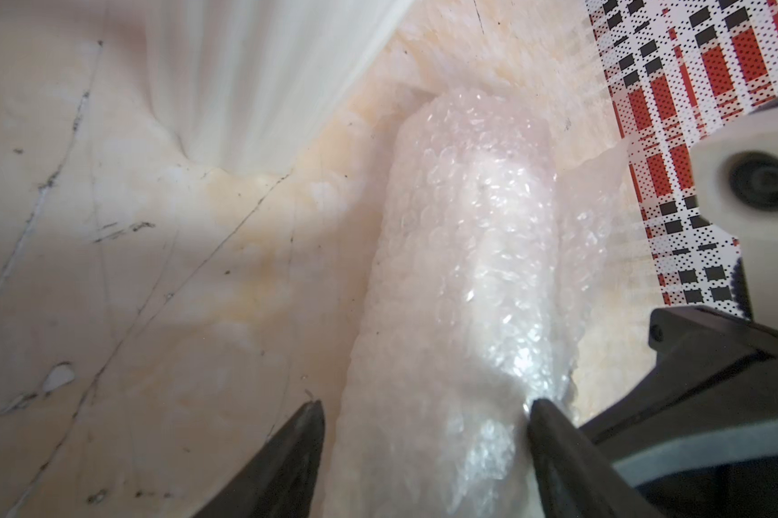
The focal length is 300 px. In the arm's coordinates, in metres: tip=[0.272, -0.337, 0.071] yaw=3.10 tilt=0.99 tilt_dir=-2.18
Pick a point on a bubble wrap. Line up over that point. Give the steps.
Bubble wrap: pixel (492, 241)
Spot straight below the gripper: (424, 417)
Error right in the picture ≈ 0.023 m
Error up in the picture ≈ 0.056 m
Picture right, in the arm's axes = (cos(yaw), sin(yaw)) = (cos(3.10), sin(3.10)) = (-0.999, 0.042)
Picture up, in the arm's axes = (-sin(yaw), cos(yaw)) = (-0.042, -0.999)
Move = error right × picture right + error up × picture up = 0.023 × (-0.999, 0.042) + 0.056 × (-0.042, -0.999) = (-0.025, -0.055) m
Goal = tip + move = (0.272, -0.337) + (-0.025, -0.055) = (0.247, -0.392) m
Distance to move = √((-0.025)² + (-0.055)²) = 0.060 m
Already lined up (within 0.02 m)? 0.060 ≥ 0.02, so no
